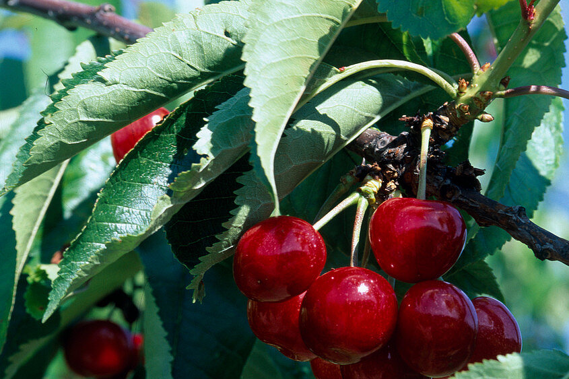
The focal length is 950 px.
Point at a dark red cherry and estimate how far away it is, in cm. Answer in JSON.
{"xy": [416, 238], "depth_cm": 22.6}
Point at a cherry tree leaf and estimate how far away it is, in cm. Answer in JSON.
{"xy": [135, 84], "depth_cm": 23.7}
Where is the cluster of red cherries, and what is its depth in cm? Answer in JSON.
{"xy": [369, 304], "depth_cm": 22.5}
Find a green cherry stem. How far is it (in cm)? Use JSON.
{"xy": [423, 155], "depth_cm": 24.8}
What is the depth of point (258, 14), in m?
0.223
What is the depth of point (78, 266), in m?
0.230
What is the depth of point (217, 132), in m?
0.229
